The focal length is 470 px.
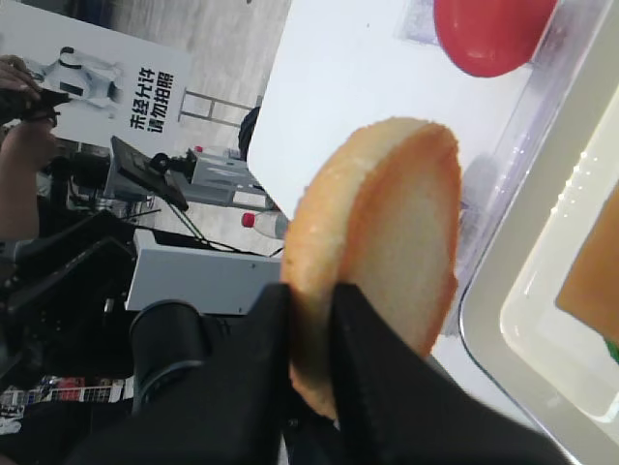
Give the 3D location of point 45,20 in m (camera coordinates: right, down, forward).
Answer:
(-1.214, -0.895, 2.167)

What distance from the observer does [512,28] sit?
263 millimetres

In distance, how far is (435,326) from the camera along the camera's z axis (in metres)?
0.167

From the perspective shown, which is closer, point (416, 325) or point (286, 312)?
point (286, 312)

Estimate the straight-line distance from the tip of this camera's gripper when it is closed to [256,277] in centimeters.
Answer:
85.7

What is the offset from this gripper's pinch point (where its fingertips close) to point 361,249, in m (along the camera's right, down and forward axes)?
(0.013, -0.017, 0.000)

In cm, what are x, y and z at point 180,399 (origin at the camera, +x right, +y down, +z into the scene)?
(-1.9, 2.6, 6.9)

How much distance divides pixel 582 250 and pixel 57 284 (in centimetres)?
29.4

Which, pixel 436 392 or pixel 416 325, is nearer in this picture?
pixel 436 392

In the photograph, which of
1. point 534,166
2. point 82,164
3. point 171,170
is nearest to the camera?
point 534,166

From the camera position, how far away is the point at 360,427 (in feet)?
0.240

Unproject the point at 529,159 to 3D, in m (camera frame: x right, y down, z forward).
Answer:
(0.120, -0.032, 0.262)

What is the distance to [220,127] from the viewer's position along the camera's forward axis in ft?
11.038

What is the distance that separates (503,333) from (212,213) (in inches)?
125.90

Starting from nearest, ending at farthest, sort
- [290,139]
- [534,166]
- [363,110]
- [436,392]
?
[436,392] → [534,166] → [363,110] → [290,139]

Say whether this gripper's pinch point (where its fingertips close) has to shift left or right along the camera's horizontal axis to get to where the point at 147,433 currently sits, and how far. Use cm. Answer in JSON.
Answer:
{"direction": "left", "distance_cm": 2.0}

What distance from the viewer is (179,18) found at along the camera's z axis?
469.2 centimetres

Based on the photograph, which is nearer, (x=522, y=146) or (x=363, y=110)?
(x=522, y=146)

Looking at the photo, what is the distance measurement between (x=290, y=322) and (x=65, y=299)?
247 millimetres

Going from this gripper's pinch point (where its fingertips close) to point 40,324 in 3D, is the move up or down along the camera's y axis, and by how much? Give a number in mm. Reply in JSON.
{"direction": "down", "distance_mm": 41}

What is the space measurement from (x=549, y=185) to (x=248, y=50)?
3065mm

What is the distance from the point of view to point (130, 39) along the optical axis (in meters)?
2.311

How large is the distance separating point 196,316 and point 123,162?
2.364 ft

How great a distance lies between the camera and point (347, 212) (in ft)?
0.367

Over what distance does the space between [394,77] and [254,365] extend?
1.246 feet

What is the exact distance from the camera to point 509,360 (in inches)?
10.66

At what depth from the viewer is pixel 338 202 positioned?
0.370 feet
